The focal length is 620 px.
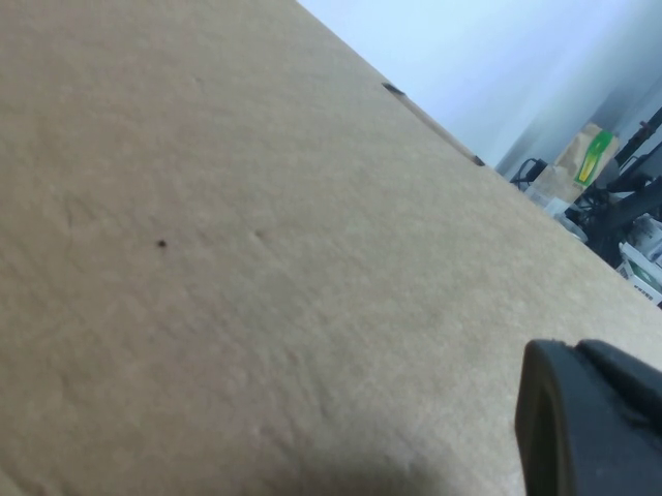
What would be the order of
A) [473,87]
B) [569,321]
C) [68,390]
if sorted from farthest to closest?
[473,87] > [569,321] > [68,390]

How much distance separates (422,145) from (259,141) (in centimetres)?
10.6

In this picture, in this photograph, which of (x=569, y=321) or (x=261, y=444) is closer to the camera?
(x=261, y=444)

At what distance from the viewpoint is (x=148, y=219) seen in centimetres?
16.2

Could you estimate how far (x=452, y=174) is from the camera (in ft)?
0.950

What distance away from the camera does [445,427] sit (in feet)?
0.507

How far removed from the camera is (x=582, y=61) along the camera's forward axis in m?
1.143

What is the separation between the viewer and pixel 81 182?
0.526 feet

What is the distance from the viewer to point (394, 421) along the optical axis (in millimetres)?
148

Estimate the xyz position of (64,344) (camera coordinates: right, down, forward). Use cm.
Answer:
(-5.0, 1.7, 12.2)

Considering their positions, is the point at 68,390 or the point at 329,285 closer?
the point at 68,390

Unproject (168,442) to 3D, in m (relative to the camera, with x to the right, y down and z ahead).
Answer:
(-0.029, 0.035, 0.116)

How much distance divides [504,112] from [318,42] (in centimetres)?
77.2

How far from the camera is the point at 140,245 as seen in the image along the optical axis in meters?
0.153

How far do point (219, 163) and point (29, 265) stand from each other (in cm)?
7.8

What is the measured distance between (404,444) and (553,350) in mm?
48

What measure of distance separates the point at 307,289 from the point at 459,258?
0.079m

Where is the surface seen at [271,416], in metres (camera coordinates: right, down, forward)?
(-0.011, 0.034, 0.132)

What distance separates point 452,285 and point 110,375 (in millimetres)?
124

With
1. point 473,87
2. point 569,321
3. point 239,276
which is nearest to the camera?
point 239,276

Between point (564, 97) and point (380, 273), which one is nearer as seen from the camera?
point (380, 273)

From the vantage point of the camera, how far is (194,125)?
0.209 m

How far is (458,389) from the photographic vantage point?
169mm
